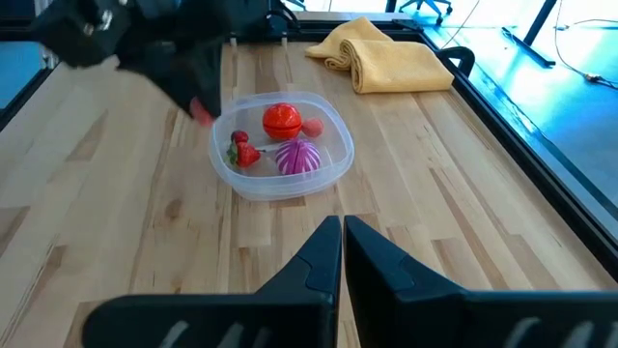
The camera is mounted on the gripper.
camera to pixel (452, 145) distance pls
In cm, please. around 47 cm
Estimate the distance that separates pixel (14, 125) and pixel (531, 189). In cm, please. around 72 cm
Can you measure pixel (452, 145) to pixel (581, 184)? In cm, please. around 17 cm
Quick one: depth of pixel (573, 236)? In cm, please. around 37 cm
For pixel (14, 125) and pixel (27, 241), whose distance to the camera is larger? pixel (14, 125)
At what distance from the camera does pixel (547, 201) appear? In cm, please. around 41 cm
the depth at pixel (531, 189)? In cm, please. around 42 cm
